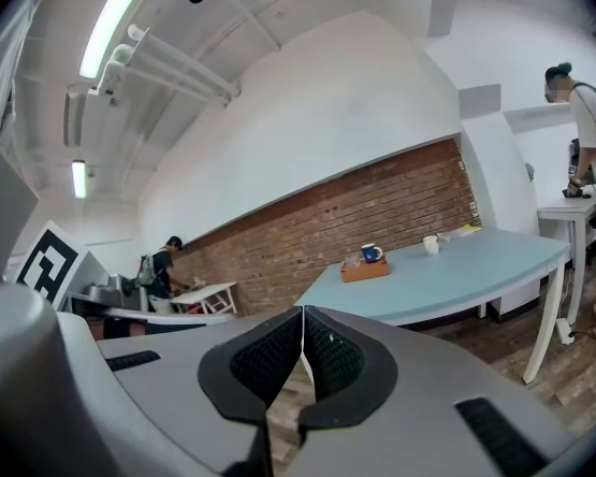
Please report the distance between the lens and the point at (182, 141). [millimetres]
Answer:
About 1890 mm
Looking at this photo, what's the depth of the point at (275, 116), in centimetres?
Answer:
About 120.9 cm
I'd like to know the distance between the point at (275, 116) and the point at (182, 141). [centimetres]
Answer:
About 171.2 cm
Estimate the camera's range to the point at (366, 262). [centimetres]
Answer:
About 79.9 cm
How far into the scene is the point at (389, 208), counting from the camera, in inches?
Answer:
About 42.2 in
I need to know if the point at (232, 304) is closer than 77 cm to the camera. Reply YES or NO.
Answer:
NO
